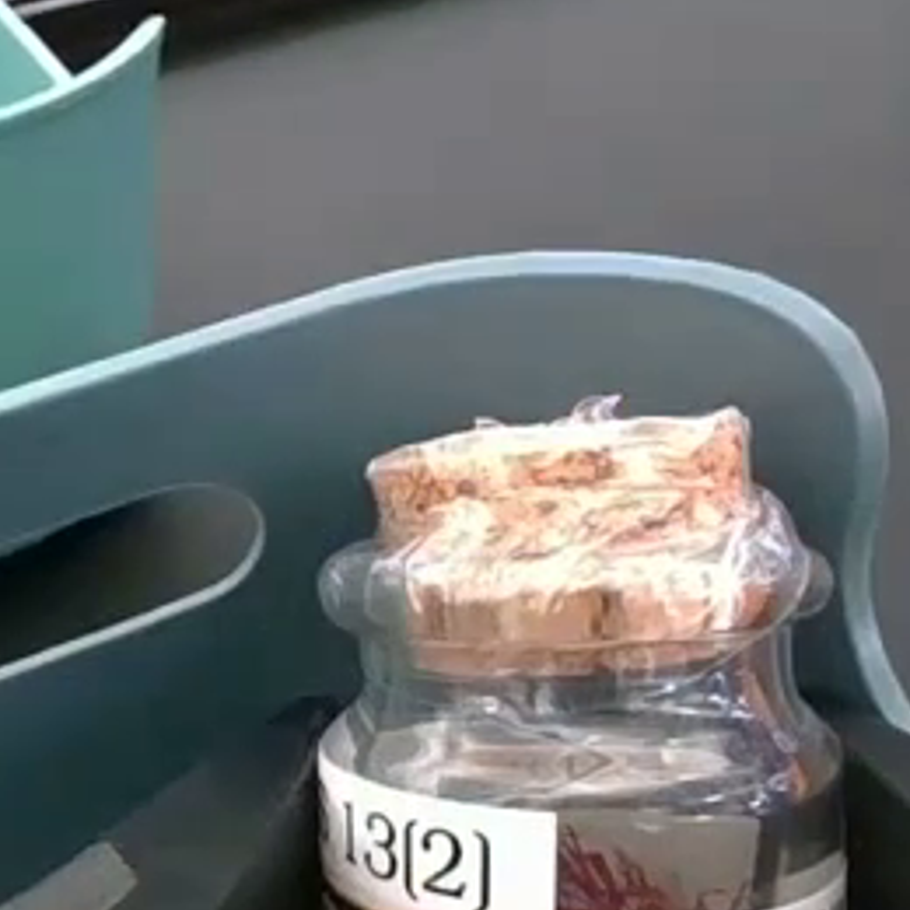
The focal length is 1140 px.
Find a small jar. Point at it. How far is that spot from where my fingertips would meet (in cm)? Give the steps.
Where the fingertips would meet: at (548, 753), depth: about 11.0 cm
Small jar: at (579, 754), depth: about 7.5 cm
Forward = object depth - fingertip depth = 7.5 - 11.0 = -3.5 cm
Right of the fingertips: about -0.1 cm
Down from the fingertips: about -0.6 cm
Total distance = sqrt(forward^2 + right^2 + down^2) = sqrt((-3.5)^2 + (-0.1)^2 + (-0.6)^2) = 3.6 cm
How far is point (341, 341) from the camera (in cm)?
10.0
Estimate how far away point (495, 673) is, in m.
0.078
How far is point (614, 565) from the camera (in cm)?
7.6
